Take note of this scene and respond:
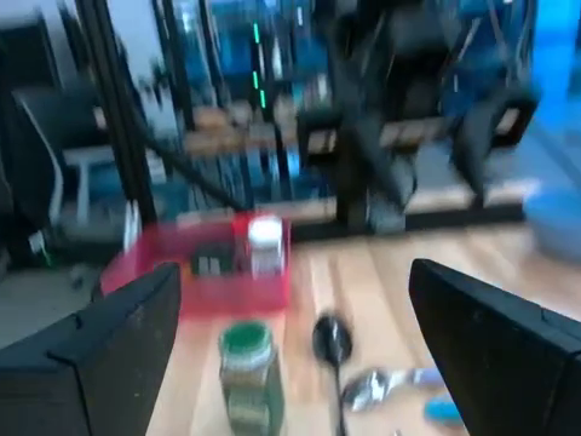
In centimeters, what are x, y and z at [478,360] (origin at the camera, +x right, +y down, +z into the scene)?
(4.0, 3.0, 8.6)

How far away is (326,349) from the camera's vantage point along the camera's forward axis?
17.07 inches

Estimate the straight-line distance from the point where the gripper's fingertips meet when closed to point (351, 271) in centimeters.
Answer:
50.4

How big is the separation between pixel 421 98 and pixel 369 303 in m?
0.29

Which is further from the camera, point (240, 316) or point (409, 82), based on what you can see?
point (240, 316)

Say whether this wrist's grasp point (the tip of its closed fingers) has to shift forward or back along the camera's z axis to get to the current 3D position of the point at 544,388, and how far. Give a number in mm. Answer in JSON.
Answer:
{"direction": "back", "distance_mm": 40}

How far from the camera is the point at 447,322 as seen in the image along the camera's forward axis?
9.7cm

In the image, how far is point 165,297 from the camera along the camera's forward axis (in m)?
0.09

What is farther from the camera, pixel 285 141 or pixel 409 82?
pixel 285 141

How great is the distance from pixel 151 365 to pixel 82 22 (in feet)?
2.04

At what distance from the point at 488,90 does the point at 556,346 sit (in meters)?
0.30

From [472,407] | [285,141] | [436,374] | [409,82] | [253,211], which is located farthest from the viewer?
[285,141]

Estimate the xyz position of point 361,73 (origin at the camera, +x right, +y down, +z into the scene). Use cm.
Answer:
(6.2, -12.8, 35.3)

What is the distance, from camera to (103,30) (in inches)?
21.90

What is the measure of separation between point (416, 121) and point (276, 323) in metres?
0.30

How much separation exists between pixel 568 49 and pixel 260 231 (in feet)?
16.47

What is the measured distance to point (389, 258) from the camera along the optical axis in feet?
2.05

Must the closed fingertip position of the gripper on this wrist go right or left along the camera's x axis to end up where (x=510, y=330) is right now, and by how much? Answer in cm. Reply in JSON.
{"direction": "right", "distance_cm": 3.7}

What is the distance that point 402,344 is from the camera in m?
0.45

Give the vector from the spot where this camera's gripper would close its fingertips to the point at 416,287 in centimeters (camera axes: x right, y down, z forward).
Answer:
(3.2, 0.2, 0.6)

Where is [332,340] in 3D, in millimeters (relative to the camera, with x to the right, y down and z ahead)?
(45, 134, 436)

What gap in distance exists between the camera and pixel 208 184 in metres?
0.65

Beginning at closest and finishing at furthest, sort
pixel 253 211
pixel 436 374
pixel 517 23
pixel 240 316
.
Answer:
1. pixel 436 374
2. pixel 240 316
3. pixel 253 211
4. pixel 517 23

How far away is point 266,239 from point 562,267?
16.18 inches

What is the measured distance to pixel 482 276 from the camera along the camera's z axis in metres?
0.56

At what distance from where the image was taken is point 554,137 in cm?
404.2

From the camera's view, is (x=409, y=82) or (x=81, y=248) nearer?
(x=409, y=82)
